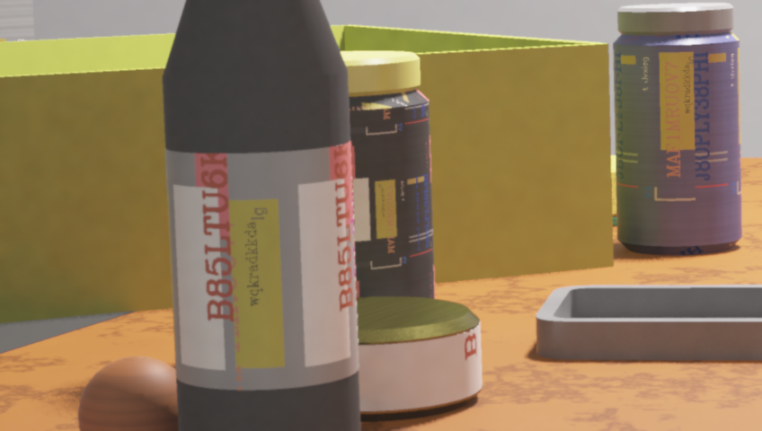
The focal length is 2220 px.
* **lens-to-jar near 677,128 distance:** 1.214 m
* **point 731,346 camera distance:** 0.928 m
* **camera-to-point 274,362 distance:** 0.701 m
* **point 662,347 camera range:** 0.933 m
